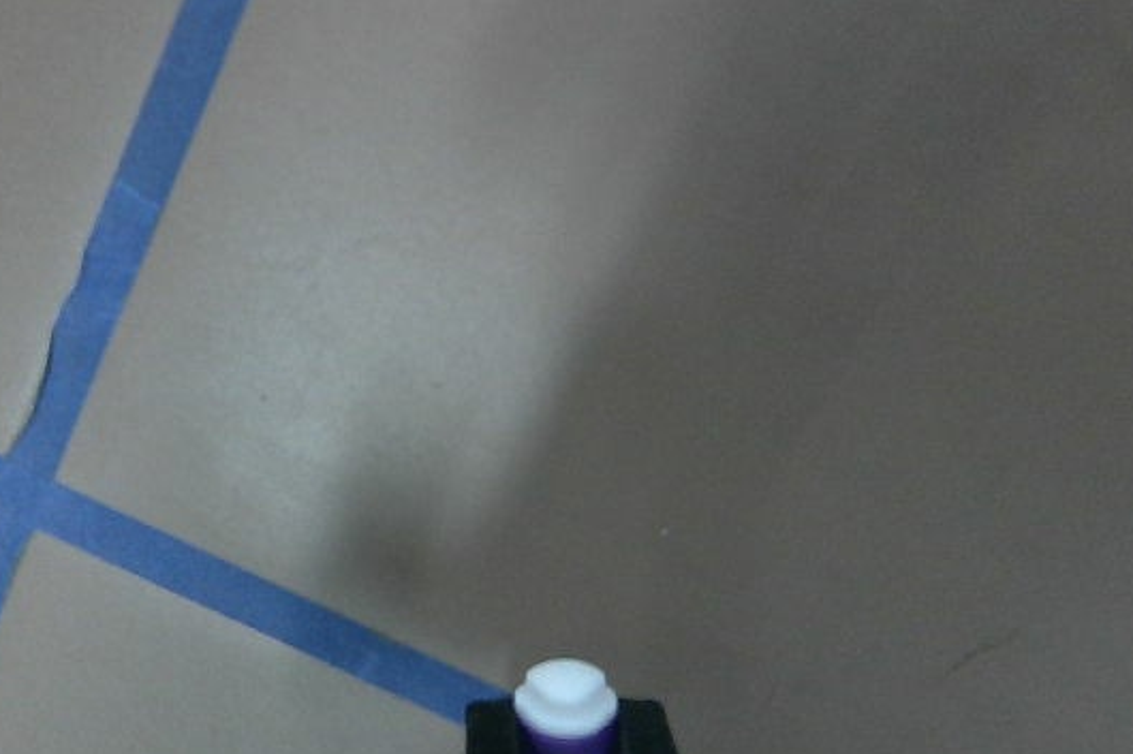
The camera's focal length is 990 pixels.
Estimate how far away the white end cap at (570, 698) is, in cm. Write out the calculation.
True span: about 1.5 cm
Opposite edges: (514, 698), (616, 698)
Span in the image = 616 - 514 = 102 px
Depth = focal length * true span / span in the image = 990 * 1.5 / 102 = 14.6 cm
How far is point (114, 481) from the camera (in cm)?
18.8
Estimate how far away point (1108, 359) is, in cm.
17.8
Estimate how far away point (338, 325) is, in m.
0.182
